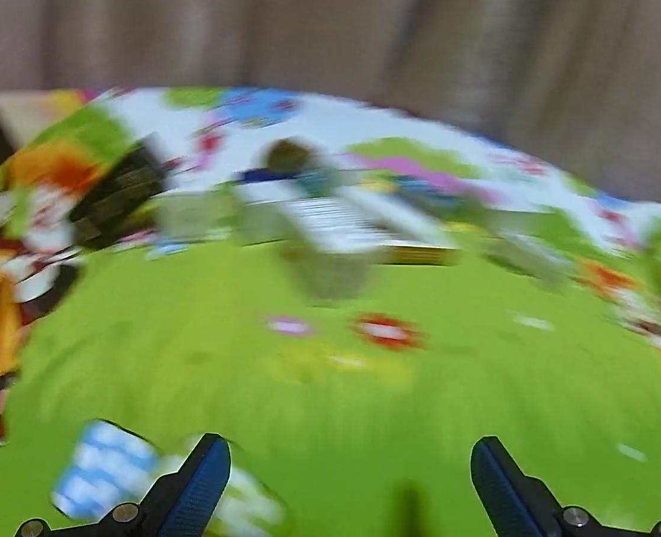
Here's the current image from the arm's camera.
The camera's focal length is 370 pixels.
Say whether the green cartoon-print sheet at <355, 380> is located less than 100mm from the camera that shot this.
no
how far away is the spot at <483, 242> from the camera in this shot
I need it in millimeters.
Approximately 345mm.
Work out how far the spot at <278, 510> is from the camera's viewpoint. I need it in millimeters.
It's 122mm away.
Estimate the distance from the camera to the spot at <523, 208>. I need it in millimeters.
About 364mm.
